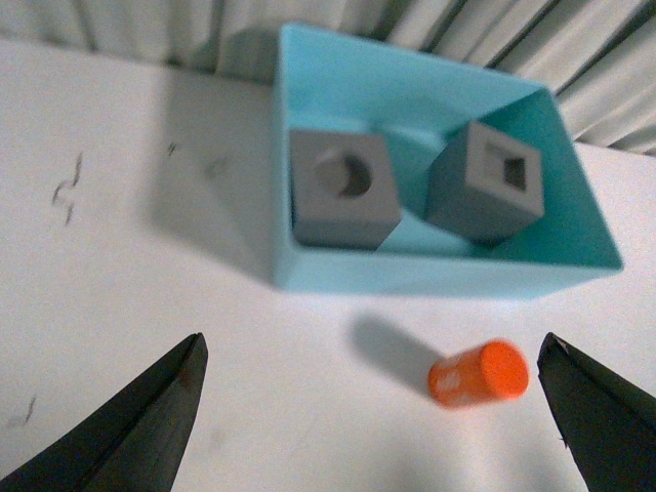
- Now find how far the round-recess gray cube near (320, 209) is from the orange cylinder near (478, 373). Use centimeters.
- ~17.4 cm
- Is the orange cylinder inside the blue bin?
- No, it is lying outside the bin on the white surface.
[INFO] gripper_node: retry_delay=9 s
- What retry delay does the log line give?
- The log line gives a retry delay of 9 s.
- Give me the direct distance from the white table near (132, 308) to the square-recess gray cube near (460, 205). Use centimeters.
- ~31.7 cm
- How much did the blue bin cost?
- Can't tell from the photo.
- Report the depth value at the round-recess gray cube near (320, 209). Use centimeters.
- ~32.3 cm
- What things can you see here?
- A blue bin with two gray cubes in it, an orange cylinder, a white surface, a pale curtain-like cloth and two black gripper fingers.
- Estimate the camera's range to the orange cylinder near (478, 373). Use centimeters.
- ~31.0 cm
